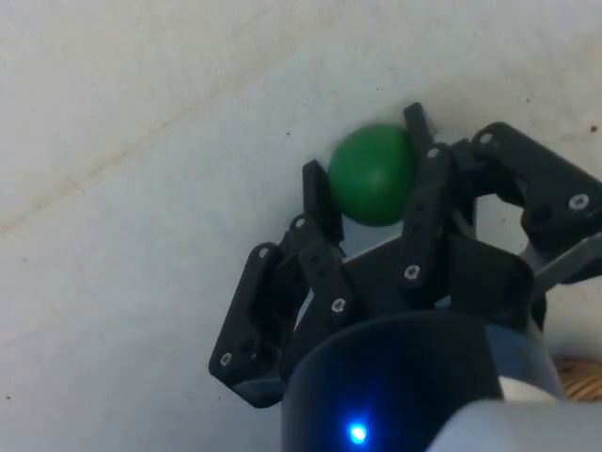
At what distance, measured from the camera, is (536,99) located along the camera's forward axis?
239 millimetres

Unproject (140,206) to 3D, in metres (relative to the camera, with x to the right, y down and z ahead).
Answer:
(-0.083, -0.015, 0.295)

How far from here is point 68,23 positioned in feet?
0.817

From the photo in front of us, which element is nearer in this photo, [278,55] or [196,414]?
[278,55]

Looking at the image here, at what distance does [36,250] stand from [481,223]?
9.34 inches

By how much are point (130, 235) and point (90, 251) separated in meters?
0.027

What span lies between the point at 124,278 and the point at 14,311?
8.0 cm

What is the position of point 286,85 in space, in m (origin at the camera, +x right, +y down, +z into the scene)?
(-0.007, -0.066, 0.250)

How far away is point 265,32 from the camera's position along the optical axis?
0.239 meters

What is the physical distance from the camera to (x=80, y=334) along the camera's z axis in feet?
1.147

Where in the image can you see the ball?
(372,175)

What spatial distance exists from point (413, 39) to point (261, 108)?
7.1 centimetres

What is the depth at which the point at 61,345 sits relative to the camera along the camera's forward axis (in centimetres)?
35.6

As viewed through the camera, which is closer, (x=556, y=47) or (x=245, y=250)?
(x=556, y=47)

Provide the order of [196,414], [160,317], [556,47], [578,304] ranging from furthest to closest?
[196,414] → [160,317] → [578,304] → [556,47]

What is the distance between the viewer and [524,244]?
10.85 inches

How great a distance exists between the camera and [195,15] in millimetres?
240

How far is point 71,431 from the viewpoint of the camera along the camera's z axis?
40.2cm
